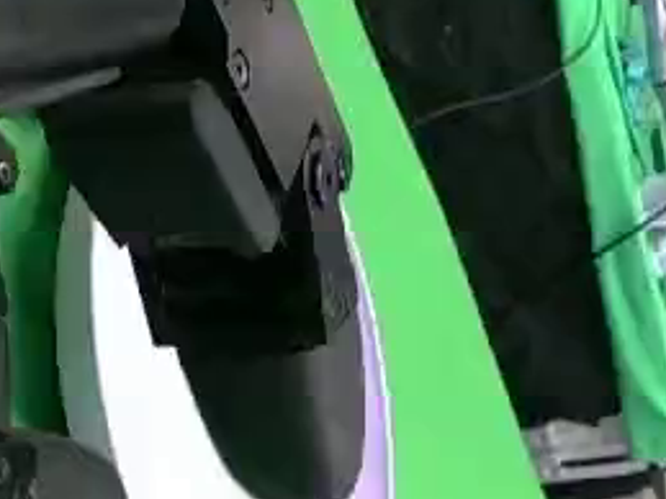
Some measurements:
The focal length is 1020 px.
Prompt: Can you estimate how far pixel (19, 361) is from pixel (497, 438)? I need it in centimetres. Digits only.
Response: 46.0

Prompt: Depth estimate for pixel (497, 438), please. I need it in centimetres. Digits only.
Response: 64.1

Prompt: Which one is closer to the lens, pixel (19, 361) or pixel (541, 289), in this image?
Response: pixel (19, 361)

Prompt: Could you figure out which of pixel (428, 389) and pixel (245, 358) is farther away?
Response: pixel (428, 389)

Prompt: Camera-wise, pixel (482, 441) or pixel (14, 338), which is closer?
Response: pixel (14, 338)

